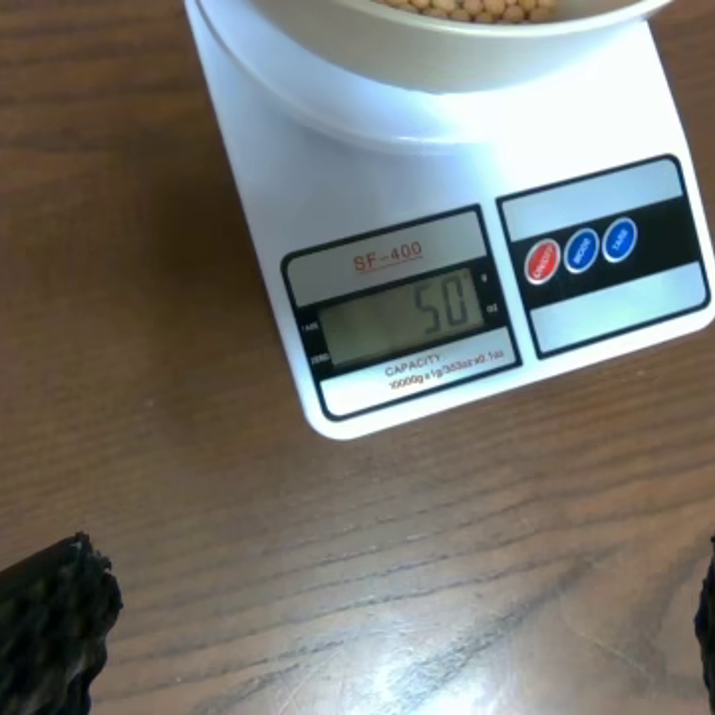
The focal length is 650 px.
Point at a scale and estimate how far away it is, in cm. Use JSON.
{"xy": [479, 225], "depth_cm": 21.1}
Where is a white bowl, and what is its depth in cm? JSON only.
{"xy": [414, 50], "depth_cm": 14.0}
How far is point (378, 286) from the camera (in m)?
0.206
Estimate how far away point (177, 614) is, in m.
0.209
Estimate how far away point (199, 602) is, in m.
0.210
